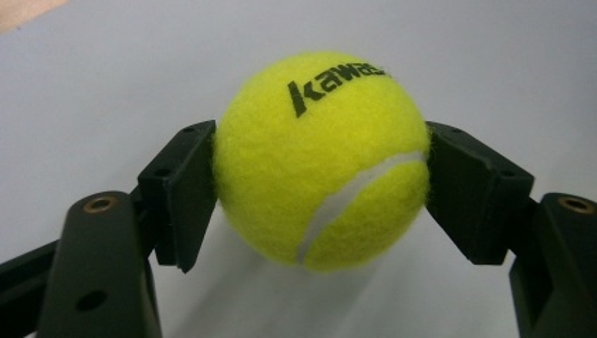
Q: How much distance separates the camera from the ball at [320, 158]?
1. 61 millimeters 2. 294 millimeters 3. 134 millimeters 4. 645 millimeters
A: 1.
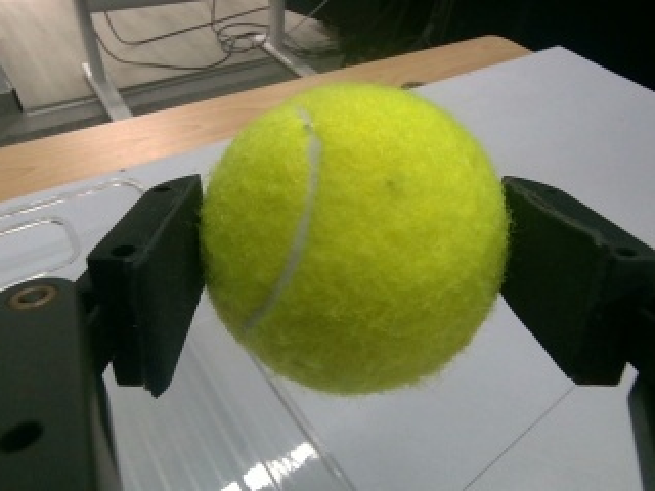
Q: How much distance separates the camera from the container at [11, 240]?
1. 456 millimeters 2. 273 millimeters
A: 2.
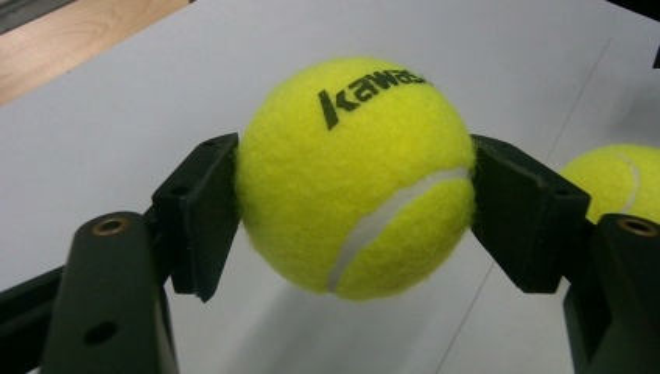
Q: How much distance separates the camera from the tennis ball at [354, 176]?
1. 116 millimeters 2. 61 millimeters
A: 2.
